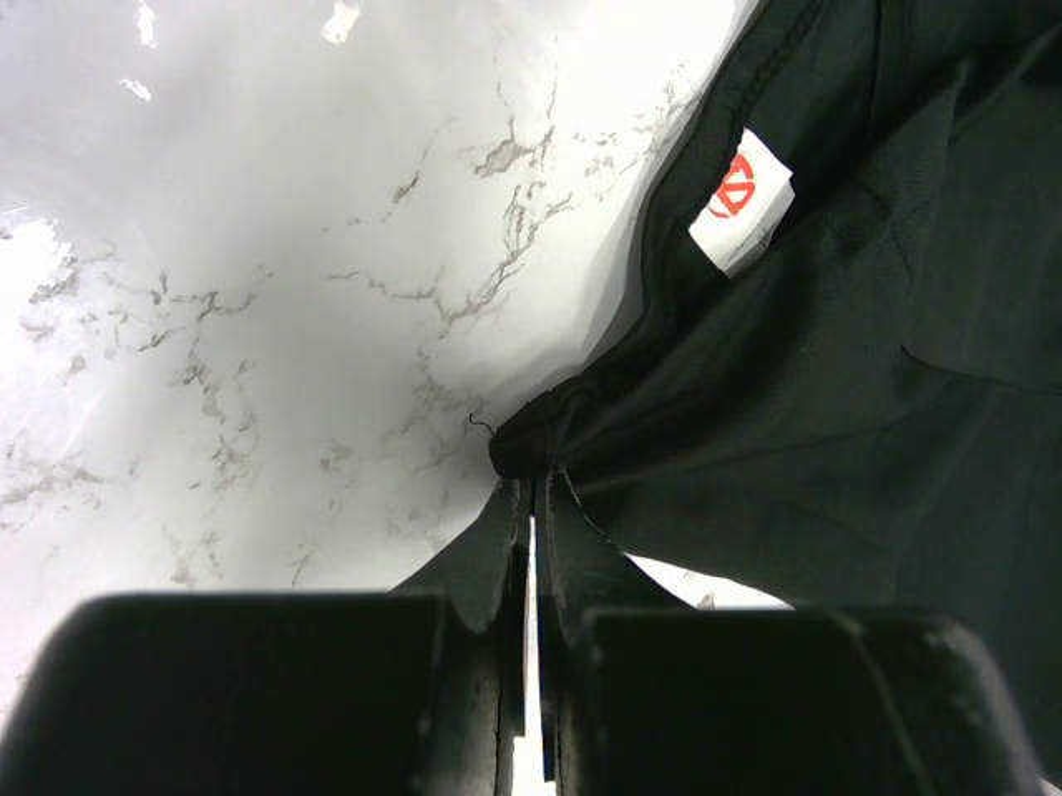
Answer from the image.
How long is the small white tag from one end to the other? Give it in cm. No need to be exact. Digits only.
3
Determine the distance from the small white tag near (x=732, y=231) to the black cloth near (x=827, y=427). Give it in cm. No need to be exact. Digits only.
7
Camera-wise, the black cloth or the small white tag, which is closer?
small white tag
